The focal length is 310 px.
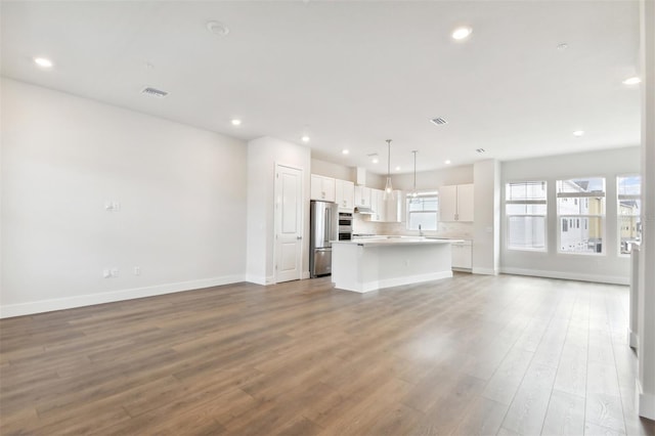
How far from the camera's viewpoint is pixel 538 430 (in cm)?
182

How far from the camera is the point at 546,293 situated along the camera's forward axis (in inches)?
221

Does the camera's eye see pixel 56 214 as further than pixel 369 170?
No

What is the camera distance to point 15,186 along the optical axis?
3877mm

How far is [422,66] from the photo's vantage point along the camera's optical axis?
334cm

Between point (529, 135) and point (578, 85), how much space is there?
221 cm

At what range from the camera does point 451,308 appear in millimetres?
4520

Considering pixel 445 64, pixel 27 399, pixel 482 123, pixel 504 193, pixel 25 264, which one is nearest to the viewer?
pixel 27 399

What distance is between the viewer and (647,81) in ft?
6.59

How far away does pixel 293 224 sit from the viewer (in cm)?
675

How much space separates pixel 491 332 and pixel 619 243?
545cm

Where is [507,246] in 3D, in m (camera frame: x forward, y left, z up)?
(8.07, -4.74, -0.74)

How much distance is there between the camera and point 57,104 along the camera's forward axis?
13.8 feet

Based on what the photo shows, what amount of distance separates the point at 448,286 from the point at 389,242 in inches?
62.6

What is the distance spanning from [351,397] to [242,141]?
18.4ft

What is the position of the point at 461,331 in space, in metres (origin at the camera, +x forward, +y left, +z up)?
(3.54, -1.55, -1.31)

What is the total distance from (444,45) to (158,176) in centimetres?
470

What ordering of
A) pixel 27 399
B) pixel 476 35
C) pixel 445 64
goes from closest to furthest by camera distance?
pixel 27 399 < pixel 476 35 < pixel 445 64

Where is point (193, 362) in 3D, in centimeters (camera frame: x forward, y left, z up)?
(267, 117, -126)

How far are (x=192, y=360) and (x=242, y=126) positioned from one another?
414cm

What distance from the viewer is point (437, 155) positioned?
294 inches

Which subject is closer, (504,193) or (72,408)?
(72,408)

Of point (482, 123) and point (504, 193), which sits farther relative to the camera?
point (504, 193)
